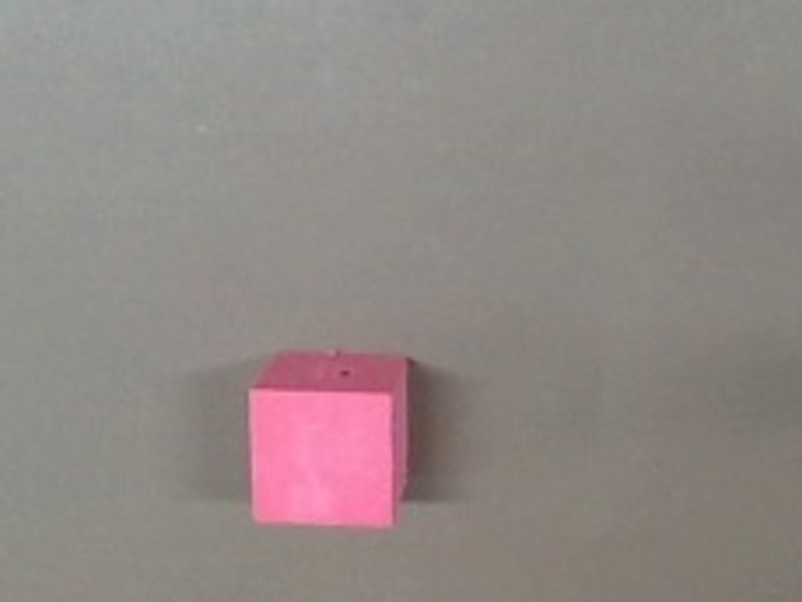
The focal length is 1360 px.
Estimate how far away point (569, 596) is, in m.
0.637
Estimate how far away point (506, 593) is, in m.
0.638
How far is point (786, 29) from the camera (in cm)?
58.1
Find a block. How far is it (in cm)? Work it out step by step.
Location: (323, 404)
Edges: (329, 351), (329, 523)
Apparent span = 523 − 351 = 172 px
Actual span ≈ 7.6 cm
Depth = focal length × actual span / apparent span = 1360 × 7.6 / 172 = 60.1 cm
